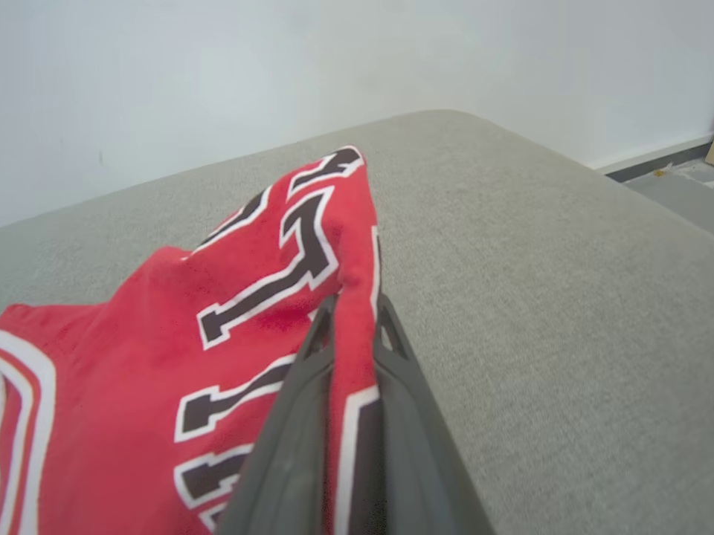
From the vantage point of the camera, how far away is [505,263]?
21.7 cm

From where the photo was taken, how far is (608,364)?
0.530 ft

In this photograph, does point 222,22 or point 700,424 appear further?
point 222,22

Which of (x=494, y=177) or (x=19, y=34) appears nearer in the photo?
(x=494, y=177)

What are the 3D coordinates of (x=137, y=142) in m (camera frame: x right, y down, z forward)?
(-0.317, -0.182, 0.546)

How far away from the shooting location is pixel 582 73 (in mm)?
697

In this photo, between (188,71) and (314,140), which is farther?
(188,71)

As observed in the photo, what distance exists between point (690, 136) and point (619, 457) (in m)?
1.145

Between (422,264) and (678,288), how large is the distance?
0.475 ft

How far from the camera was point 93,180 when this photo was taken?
552 millimetres

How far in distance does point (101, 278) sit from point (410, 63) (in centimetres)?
54.7

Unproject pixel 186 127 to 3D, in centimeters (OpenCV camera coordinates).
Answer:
(-24.9, -20.6, 55.5)

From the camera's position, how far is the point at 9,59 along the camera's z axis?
0.456 m

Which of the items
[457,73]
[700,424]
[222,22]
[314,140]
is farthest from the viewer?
[457,73]

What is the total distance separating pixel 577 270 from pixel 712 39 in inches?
38.01

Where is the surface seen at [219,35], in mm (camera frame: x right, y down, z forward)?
(-183, -312, 509)

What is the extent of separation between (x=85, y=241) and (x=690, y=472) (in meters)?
0.394

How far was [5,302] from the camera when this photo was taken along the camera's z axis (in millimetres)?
240

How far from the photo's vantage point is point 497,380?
0.162 m

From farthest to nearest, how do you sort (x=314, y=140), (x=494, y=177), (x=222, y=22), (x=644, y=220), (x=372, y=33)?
(x=372, y=33) > (x=222, y=22) > (x=314, y=140) > (x=494, y=177) > (x=644, y=220)

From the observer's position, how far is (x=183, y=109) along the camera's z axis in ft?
1.775

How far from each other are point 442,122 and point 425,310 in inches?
12.53

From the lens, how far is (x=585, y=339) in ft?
0.566
